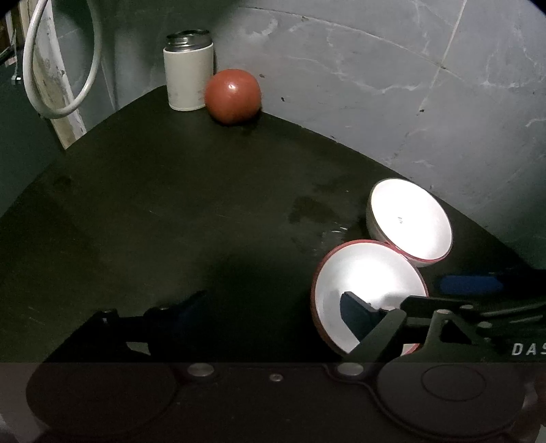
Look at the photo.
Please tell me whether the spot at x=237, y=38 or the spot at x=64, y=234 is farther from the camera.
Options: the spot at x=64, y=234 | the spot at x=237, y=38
the spot at x=237, y=38
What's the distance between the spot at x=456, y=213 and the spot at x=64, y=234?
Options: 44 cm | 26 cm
44 cm
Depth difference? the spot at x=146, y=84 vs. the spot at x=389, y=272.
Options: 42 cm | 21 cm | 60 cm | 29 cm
21 cm
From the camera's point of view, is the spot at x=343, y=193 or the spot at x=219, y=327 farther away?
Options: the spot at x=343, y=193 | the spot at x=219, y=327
the spot at x=343, y=193
